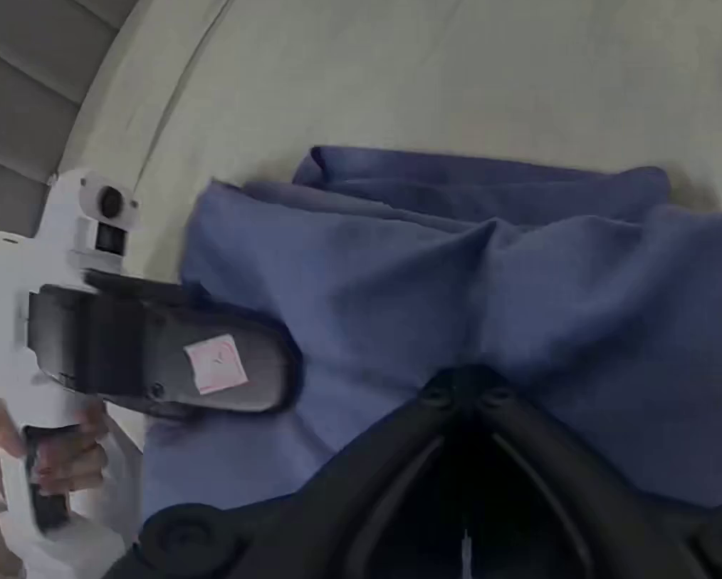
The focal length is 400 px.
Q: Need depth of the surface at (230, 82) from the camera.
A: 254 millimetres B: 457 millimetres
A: A
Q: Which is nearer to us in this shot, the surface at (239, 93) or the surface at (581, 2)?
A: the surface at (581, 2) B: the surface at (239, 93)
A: A
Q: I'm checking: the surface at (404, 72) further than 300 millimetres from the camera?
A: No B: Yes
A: A
